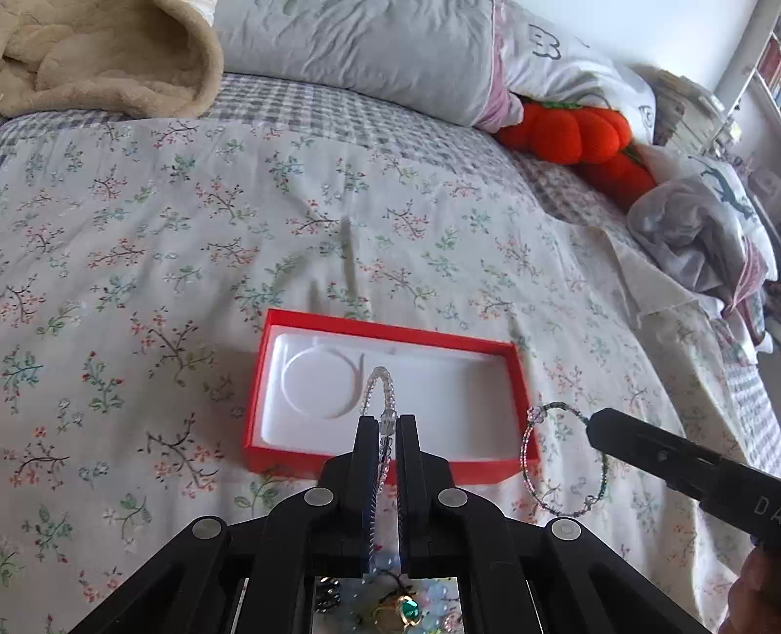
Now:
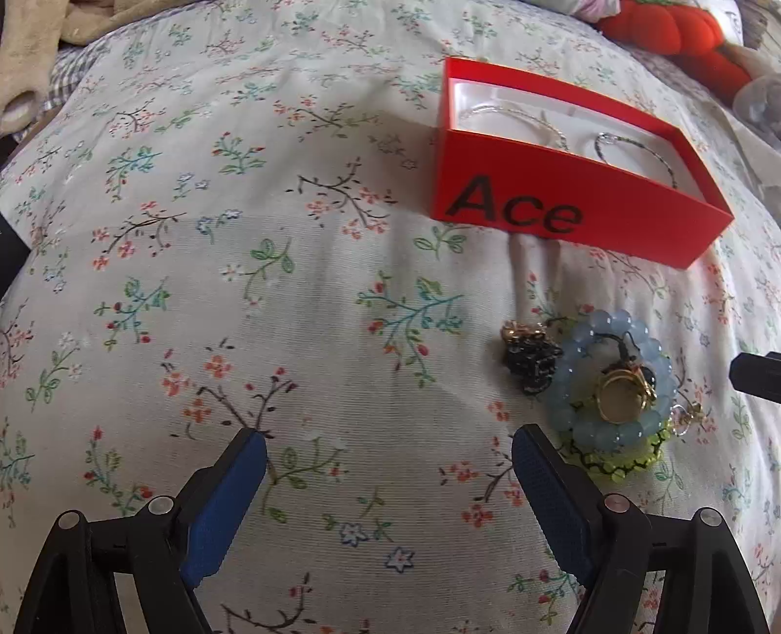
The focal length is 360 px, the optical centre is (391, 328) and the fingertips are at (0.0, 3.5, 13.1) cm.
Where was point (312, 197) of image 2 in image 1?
[158, 457]
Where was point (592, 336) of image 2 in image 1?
[376, 572]
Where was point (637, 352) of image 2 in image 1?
[413, 584]
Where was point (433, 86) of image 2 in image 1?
[276, 293]
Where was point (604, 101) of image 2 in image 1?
[430, 334]
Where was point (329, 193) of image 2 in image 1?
[170, 453]
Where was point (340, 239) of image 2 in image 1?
[181, 500]
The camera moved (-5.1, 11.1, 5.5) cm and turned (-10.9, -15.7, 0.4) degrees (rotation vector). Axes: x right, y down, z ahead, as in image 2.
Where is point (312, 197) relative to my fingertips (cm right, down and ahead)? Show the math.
Same point in image 1: (158, 457)
Lens distortion: too large to triangulate
Depth ≈ 17.5 cm
Right of the camera ≈ -4.1 cm
Down from the camera ≈ -6.8 cm
Offset = (right, down, depth) − fingertips = (-4.1, -6.8, 17.5) − (0.0, 3.5, 13.1) = (-4.1, -10.3, 4.4) cm
Would closing now pinch that exact spot? no
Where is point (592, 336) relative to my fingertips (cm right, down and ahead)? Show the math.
Same point in image 1: (376, 572)
Lens distortion: too large to triangulate
Depth ≈ 15.5 cm
Right of the camera ≈ 9.7 cm
Down from the camera ≈ 0.4 cm
Offset = (right, down, depth) − fingertips = (9.7, 0.4, 15.5) − (0.0, 3.5, 13.1) = (9.7, -3.1, 2.4) cm
Would closing now pinch that exact spot? no
